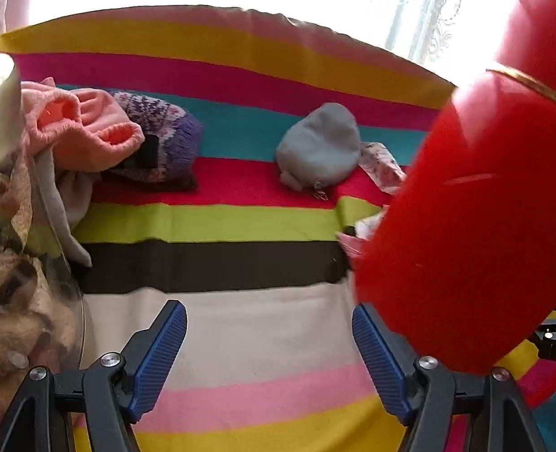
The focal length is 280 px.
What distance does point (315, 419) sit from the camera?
0.11 m

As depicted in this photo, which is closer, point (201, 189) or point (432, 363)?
point (432, 363)

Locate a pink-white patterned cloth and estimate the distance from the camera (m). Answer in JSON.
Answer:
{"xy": [381, 162], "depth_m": 0.273}

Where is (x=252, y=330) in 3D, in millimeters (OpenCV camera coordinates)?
(-13, 55, 139)

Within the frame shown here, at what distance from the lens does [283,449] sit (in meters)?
0.09

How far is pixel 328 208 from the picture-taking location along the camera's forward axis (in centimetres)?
23.9

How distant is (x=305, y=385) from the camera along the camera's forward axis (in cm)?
12.0

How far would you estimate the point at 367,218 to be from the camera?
234 mm

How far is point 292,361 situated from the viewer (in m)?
0.13

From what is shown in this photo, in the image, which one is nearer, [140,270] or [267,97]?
[140,270]

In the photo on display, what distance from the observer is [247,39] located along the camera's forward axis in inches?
9.17

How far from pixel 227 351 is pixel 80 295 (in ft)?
0.29

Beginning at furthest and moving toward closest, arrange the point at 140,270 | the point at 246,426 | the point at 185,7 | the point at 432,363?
the point at 185,7 > the point at 140,270 > the point at 246,426 > the point at 432,363

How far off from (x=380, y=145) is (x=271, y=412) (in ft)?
0.94

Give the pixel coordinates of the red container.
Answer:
(494, 207)

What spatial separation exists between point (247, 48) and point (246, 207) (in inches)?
6.45

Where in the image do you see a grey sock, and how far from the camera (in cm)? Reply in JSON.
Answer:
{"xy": [318, 148], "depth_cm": 25.1}

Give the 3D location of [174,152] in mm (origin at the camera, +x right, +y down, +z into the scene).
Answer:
(-81, -57, 203)

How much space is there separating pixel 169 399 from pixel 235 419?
3.1 cm

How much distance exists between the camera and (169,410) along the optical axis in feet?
0.32

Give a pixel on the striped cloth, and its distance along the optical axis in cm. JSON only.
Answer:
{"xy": [250, 338], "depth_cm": 13.5}
